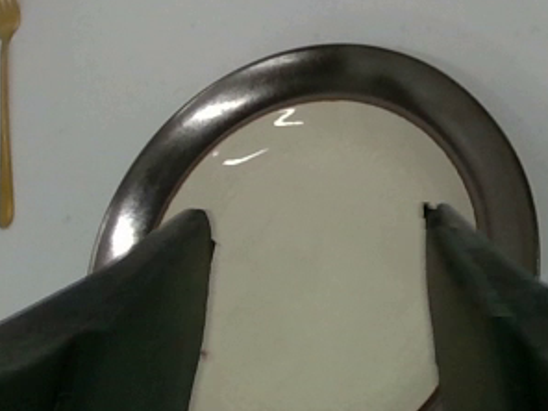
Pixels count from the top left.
Give an estimate of the distance between the spot at (x=363, y=161) and the plate near (x=321, y=293).
(A) 5.0 in
(B) 2.7 in
B
Check whether the distance from the camera to the spot at (x=187, y=2) is below 10 in.
(A) No
(B) Yes
A
The spot at (x=136, y=158) vs the spot at (x=445, y=143), which is nearer the lens?
(A) the spot at (x=136, y=158)
(B) the spot at (x=445, y=143)
B
The spot at (x=199, y=132) or the spot at (x=110, y=23): which one is farther away from the camera?
(A) the spot at (x=110, y=23)
(B) the spot at (x=199, y=132)
A
What's the camera depth reading for the plate near (x=321, y=293)?
(A) 22.1 in
(B) 14.0 in
B
